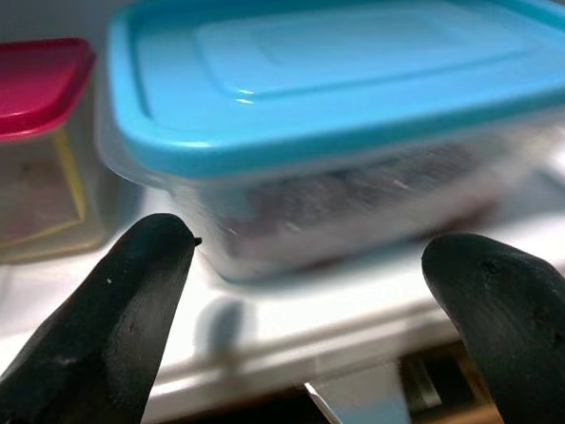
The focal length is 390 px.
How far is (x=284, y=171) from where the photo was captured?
0.110 meters

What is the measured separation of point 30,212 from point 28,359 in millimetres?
123

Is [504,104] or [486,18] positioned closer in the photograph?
[504,104]

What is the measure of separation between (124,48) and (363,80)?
89 mm

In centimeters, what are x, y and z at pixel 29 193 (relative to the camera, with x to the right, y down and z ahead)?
(-9.9, -0.7, 15.0)

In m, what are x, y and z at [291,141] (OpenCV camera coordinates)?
(0.002, -0.019, 0.103)

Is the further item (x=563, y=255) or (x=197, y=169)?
(x=563, y=255)

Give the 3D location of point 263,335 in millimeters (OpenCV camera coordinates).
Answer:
(-7, 45, 140)

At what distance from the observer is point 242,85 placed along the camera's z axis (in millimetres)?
128

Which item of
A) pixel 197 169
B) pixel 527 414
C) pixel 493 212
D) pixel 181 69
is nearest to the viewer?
pixel 527 414

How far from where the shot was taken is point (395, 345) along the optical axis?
0.509 feet

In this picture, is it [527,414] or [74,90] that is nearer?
[527,414]

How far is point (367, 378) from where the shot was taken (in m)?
0.158

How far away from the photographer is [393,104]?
116 millimetres

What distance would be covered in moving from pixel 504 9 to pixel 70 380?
220 millimetres

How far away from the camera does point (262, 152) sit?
4.03 inches

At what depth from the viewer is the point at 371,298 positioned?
0.148 m

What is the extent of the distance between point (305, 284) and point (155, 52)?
0.109 metres

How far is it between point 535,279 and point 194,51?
0.448ft

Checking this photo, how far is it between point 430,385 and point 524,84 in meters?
0.122

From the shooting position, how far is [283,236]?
0.477 feet

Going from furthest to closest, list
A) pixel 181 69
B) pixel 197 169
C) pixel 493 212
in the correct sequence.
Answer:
pixel 493 212, pixel 181 69, pixel 197 169

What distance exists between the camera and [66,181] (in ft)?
0.512
